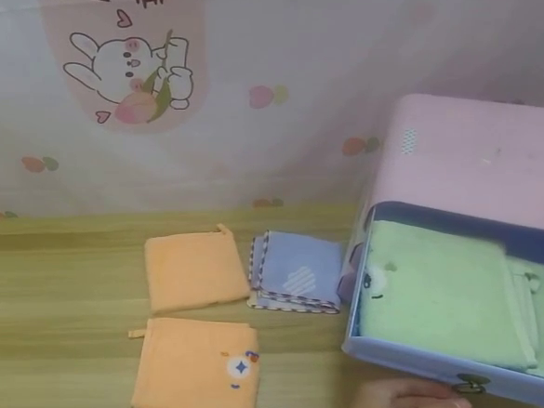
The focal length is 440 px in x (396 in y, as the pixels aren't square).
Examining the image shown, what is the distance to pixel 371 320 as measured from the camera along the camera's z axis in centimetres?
39.2

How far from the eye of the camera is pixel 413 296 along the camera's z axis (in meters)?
0.41

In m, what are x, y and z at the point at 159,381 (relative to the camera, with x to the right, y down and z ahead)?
(-0.126, 0.224, 0.468)

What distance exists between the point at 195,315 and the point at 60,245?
9.85 inches

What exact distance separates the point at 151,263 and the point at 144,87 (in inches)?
10.17

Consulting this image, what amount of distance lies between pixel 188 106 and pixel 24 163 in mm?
248

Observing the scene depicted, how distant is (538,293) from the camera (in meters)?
0.43

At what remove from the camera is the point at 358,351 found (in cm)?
38.9

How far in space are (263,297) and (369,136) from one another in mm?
282

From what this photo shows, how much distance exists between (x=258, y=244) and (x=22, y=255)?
0.35 metres

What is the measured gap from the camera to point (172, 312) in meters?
0.54

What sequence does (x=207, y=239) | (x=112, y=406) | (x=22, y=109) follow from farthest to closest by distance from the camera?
(x=207, y=239), (x=22, y=109), (x=112, y=406)

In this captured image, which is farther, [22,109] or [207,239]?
[207,239]

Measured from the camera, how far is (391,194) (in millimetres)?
451

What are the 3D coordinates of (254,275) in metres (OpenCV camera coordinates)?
(-0.024, 0.108, 0.592)

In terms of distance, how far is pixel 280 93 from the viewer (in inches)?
22.24

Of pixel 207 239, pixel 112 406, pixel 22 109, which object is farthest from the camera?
pixel 207 239

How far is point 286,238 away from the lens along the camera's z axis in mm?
637

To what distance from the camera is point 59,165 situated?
1.882ft

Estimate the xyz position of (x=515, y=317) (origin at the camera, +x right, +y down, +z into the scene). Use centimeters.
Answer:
(19.6, 10.5, 39.6)

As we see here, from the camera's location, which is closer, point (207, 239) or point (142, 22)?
point (142, 22)

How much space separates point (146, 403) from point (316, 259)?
0.988 ft
